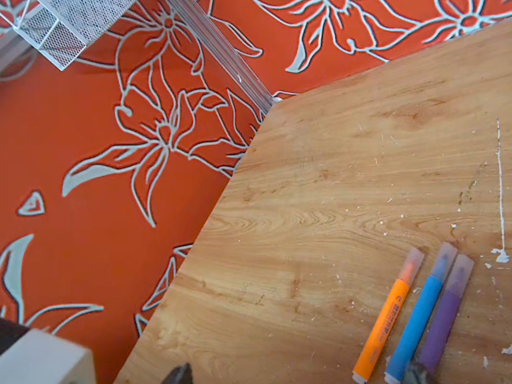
Q1. Which of the gripper's sides, right or left, faces the orange pen at (395, 299) from the wrist camera's view?
A1. right

Q2. If the image centre were the origin and the x-axis pointed right, would the purple pen at (444, 316)'s x value be positive or negative?
A2. positive

Q3. If the camera image were accidentally flipped horizontally once, which side of the gripper would the orange pen at (395, 299) be on, left or right?
A3. left

